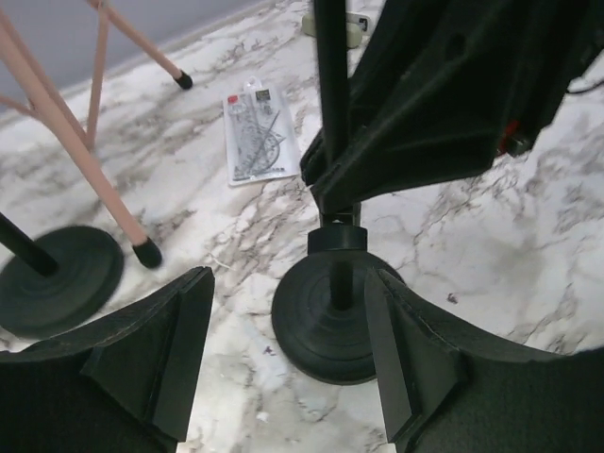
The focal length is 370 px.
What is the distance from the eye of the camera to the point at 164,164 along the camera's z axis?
42.6 cm

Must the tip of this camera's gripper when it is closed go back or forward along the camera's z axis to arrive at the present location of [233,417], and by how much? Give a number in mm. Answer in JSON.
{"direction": "forward", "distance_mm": 110}

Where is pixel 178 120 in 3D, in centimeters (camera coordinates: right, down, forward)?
(-16.3, -14.3, 47.5)

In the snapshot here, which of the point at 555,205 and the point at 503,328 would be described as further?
the point at 555,205

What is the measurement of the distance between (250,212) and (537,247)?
0.264 metres

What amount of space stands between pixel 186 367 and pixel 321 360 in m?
0.165

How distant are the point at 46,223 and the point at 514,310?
454 millimetres

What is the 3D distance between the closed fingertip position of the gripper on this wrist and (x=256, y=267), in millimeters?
187

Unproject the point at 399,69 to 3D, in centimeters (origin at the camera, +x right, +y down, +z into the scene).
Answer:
(4.0, -6.9, 15.6)

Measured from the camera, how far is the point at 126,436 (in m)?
0.079

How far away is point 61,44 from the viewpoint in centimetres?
52.6

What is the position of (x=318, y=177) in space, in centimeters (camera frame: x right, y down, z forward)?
(0.6, -2.5, 17.7)

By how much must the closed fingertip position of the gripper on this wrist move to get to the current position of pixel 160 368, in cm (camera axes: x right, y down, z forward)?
(-3.1, 1.7, -5.2)

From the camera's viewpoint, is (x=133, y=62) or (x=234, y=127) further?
(x=133, y=62)

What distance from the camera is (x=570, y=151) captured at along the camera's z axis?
38.6 cm

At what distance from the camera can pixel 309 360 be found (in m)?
0.269

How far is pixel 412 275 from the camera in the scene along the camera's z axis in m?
0.315

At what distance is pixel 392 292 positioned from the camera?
0.113m

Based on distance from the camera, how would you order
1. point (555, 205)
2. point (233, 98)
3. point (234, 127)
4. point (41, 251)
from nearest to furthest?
point (41, 251)
point (555, 205)
point (234, 127)
point (233, 98)

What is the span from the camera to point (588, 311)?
11.11 inches

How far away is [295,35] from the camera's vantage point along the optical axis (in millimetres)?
588

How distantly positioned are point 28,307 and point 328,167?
0.974 feet

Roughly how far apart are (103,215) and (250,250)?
0.170m

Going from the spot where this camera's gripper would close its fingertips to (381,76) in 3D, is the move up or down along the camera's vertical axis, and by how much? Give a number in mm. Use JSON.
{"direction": "up", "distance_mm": 84}

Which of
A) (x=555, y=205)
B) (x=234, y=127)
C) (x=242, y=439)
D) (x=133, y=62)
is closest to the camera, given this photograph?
(x=242, y=439)

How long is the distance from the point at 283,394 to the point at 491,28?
9.71 inches

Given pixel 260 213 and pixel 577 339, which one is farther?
pixel 260 213
